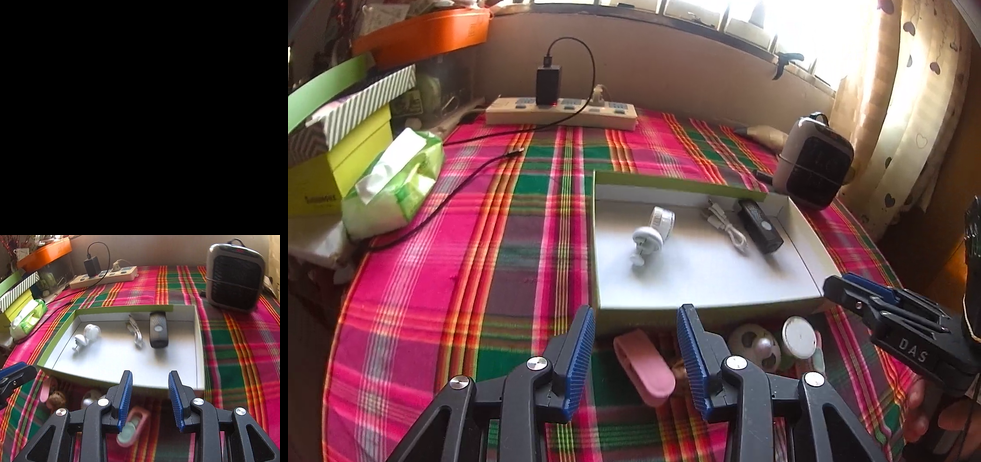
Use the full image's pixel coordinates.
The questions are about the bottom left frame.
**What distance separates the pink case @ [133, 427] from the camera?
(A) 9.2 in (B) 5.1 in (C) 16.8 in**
B

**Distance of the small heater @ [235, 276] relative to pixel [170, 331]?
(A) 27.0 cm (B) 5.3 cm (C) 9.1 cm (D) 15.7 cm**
D

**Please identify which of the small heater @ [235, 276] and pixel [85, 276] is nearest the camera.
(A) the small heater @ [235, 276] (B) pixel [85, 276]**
A

